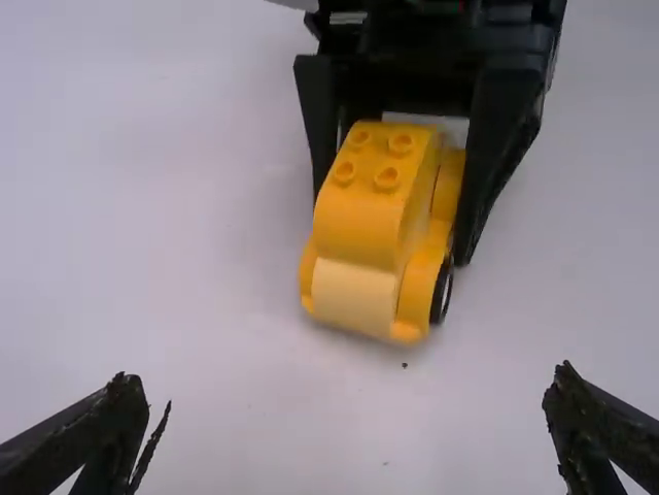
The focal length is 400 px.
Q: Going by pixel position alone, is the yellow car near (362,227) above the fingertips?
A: Yes.
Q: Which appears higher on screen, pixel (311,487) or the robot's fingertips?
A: The robot's fingertips are higher in the picture.
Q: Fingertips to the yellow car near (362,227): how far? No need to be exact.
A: Estimated at 0.06m.
